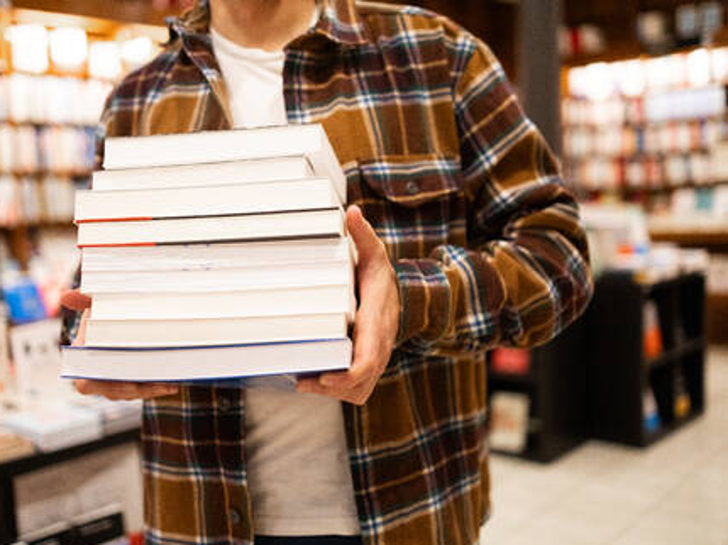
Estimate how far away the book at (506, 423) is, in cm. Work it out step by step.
Opposite edges: (510, 393), (508, 453)
True span ≈ 32.6 cm
Apparent span = sqrt((510 - 508)^2 + (453 - 393)^2) = 60 px
Focal length ≈ 780 px
Depth = focal length * true span / apparent span = 780 * 32.6 / 60 = 423.8 cm
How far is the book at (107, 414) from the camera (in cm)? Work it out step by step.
Opposite edges: (70, 401), (142, 408)
True span ≈ 18.5 cm
Apparent span = sqrt((142 - 70)^2 + (408 - 401)^2) = 72 px
Depth = focal length * true span / apparent span = 780 * 18.5 / 72 = 200.4 cm
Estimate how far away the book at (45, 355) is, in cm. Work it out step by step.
Opposite edges: (30, 323), (45, 398)
True span ≈ 22.1 cm
Apparent span = sqrt((45 - 30)^2 + (398 - 323)^2) = 76 px
Depth = focal length * true span / apparent span = 780 * 22.1 / 76 = 226.8 cm
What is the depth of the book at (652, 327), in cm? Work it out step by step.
Opposite edges: (650, 300), (654, 359)
True span ≈ 33.5 cm
Apparent span = sqrt((654 - 650)^2 + (359 - 300)^2) = 59 px
Depth = focal length * true span / apparent span = 780 * 33.5 / 59 = 442.9 cm
